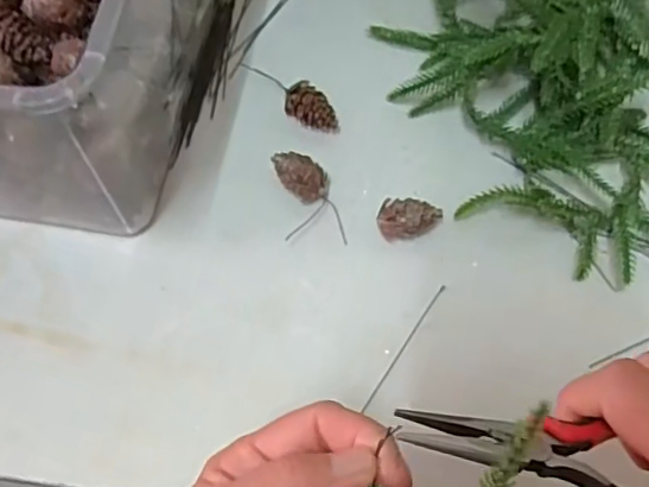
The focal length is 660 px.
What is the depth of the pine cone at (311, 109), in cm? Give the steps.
Endpoints: (286, 89), (338, 130)
Actual size: about 4.0 cm
Size in the image = sqrt((338 - 286)^2 + (130 - 89)^2) = 66 px
Depth = focal length * actual size / size in the image = 660 * 4.0 / 66 = 40.0 cm
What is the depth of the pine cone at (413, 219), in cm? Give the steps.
Endpoints: (376, 220), (443, 217)
Actual size: about 3.8 cm
Size in the image = sqrt((443 - 376)^2 + (220 - 217)^2) = 67 px
Depth = focal length * actual size / size in the image = 660 * 3.8 / 67 = 37.4 cm
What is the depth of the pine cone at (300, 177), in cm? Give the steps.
Endpoints: (277, 153), (324, 199)
Actual size: about 3.9 cm
Size in the image = sqrt((324 - 277)^2 + (199 - 153)^2) = 66 px
Depth = focal length * actual size / size in the image = 660 * 3.9 / 66 = 39.0 cm
